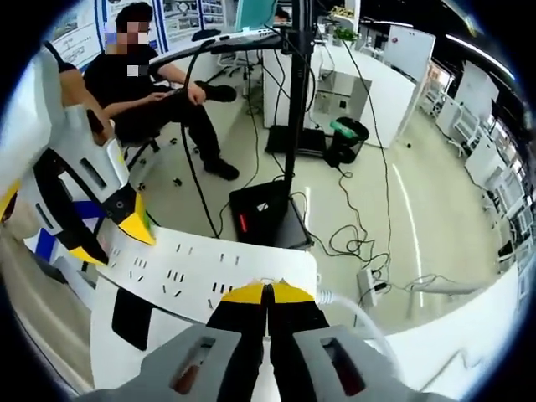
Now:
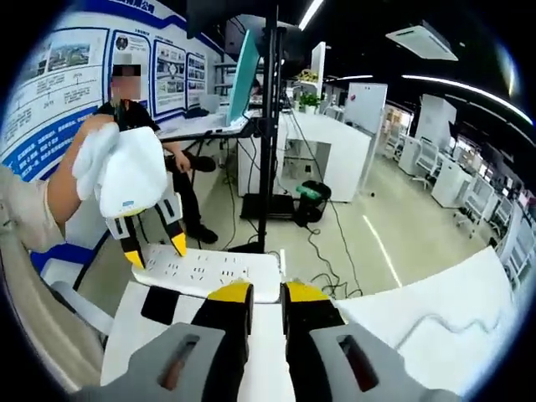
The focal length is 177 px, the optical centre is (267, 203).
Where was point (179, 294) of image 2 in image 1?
[152, 307]
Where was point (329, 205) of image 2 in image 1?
[364, 148]
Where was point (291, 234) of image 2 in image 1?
[320, 173]
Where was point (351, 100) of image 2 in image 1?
[392, 42]
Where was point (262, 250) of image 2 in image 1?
[287, 193]
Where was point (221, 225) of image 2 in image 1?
[243, 159]
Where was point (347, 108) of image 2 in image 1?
[385, 51]
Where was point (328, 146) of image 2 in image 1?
[368, 84]
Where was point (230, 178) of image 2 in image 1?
[254, 109]
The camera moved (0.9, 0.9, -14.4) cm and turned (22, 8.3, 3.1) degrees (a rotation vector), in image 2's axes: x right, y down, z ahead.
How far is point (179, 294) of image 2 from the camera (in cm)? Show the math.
In image 1: (152, 307)
Lens distortion: too large to triangulate
Depth ≈ 19.8 cm
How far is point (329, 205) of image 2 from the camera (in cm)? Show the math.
In image 1: (364, 148)
Lens distortion: too large to triangulate
Depth ≈ 175.1 cm
